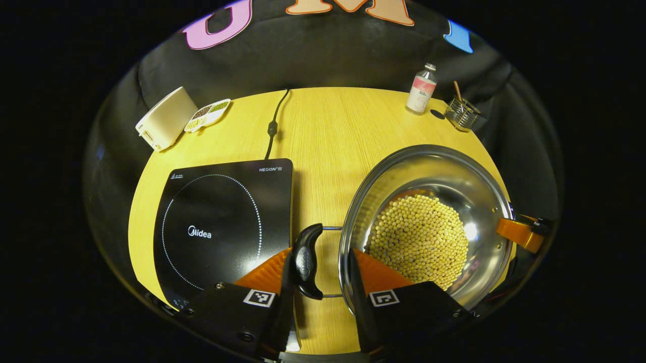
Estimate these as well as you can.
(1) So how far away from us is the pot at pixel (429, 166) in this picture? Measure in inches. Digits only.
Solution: 7
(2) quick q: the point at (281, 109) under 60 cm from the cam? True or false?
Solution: true
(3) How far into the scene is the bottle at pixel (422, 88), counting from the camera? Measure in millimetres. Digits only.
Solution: 290
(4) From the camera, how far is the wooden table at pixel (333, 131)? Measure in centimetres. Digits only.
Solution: 32
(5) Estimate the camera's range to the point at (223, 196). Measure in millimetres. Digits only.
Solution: 191
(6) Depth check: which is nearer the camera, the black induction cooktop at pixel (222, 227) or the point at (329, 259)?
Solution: black induction cooktop at pixel (222, 227)
